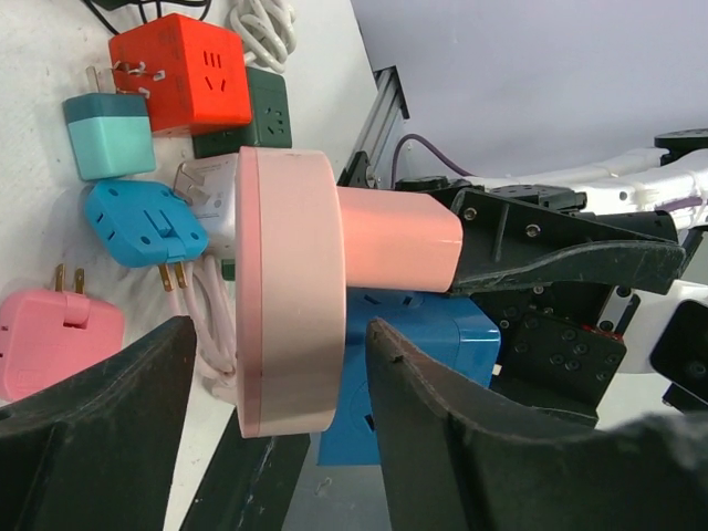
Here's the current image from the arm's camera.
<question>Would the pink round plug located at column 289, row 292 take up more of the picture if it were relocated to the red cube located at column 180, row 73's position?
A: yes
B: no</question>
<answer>B</answer>
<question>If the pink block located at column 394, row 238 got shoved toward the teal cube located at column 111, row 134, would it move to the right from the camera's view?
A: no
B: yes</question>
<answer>A</answer>
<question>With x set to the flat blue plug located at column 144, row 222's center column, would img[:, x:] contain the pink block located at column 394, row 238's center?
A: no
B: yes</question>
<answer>B</answer>
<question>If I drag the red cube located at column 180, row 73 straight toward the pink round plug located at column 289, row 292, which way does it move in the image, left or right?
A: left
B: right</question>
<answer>B</answer>
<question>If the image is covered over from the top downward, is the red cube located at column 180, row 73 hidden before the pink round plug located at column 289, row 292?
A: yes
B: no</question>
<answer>A</answer>
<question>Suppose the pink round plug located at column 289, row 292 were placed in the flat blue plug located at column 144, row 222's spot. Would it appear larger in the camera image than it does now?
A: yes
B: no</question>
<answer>B</answer>
